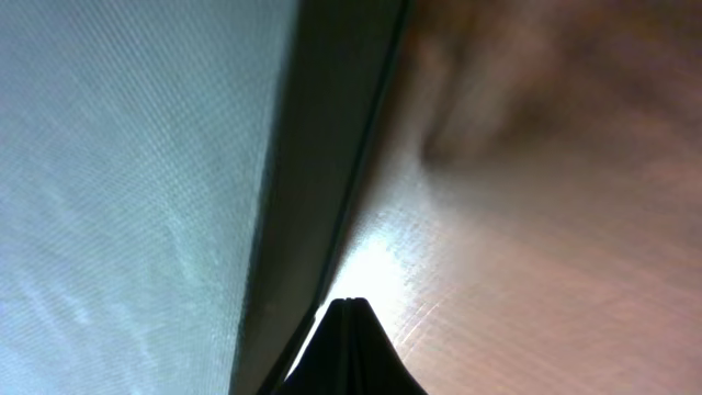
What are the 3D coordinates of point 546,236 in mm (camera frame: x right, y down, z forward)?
(68, 14, 121)

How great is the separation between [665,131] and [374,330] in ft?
0.329

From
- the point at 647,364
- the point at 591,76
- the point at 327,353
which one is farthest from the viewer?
the point at 647,364

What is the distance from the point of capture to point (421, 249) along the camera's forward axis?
0.136m

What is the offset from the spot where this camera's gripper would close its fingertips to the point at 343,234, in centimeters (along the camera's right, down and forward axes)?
(-0.1, -2.0, 4.8)

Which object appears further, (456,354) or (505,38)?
(456,354)

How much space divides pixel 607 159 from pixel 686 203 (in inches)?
1.03

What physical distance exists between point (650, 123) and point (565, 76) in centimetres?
2.8

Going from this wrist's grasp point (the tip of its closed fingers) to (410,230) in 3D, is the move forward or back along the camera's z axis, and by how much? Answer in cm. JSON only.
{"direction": "forward", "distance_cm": 4.0}

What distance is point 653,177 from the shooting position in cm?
10.5

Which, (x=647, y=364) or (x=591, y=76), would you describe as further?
(x=647, y=364)

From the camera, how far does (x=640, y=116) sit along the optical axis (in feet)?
0.331

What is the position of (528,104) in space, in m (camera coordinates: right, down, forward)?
(0.055, -0.028, 0.108)

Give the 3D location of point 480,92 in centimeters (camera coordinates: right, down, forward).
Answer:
(4.1, -3.2, 11.0)

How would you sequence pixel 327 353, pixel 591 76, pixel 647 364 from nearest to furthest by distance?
1. pixel 327 353
2. pixel 591 76
3. pixel 647 364

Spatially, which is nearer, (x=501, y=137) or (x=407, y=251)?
(x=501, y=137)

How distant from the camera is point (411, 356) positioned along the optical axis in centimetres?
15.6

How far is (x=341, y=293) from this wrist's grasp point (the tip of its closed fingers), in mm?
59

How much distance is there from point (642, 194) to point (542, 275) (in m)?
0.040

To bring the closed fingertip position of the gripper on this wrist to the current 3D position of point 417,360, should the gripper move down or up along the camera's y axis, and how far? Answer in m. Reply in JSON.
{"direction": "down", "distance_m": 0.038}

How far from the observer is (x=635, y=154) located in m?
0.105

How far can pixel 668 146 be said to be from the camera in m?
0.102

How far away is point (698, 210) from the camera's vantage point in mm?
106

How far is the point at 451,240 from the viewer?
13.1 centimetres

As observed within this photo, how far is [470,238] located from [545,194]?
0.095 ft

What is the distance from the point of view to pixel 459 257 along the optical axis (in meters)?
0.133
